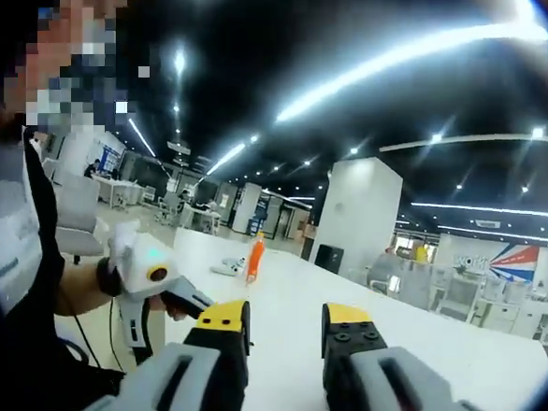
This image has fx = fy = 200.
From where the picture was taken, point x=175, y=331 is about 1.0 ft away.
When the orange bottle @ x=256, y=256 and point x=342, y=222 are compared by camera distance, the farther is point x=342, y=222.
Point x=234, y=92 has a depth from the camera of 9.0 ft.
